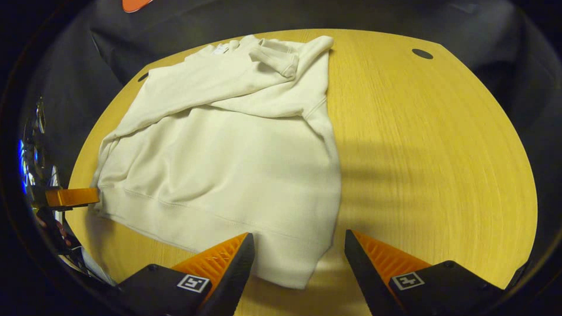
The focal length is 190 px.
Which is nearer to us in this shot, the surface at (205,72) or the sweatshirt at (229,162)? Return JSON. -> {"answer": "sweatshirt at (229,162)"}
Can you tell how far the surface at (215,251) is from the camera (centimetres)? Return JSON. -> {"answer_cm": 11.4}
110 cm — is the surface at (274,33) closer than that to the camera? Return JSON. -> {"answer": true}
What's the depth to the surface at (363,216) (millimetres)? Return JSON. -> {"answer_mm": 155}
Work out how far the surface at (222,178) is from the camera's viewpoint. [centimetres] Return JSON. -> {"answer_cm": 19.1}
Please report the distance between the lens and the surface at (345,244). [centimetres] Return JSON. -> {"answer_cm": 13.9}
